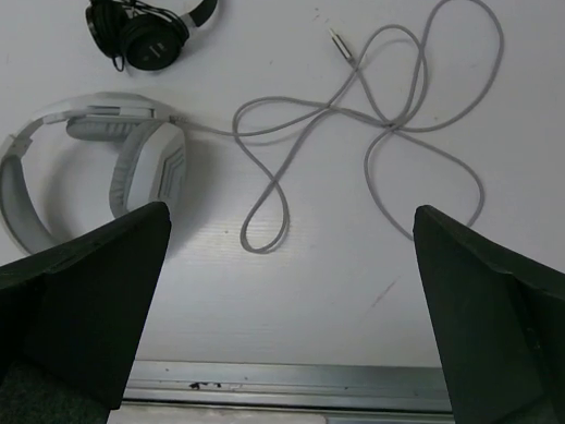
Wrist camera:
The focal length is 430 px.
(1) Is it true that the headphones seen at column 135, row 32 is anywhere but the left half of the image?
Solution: No.
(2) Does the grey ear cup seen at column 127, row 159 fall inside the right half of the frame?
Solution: No.
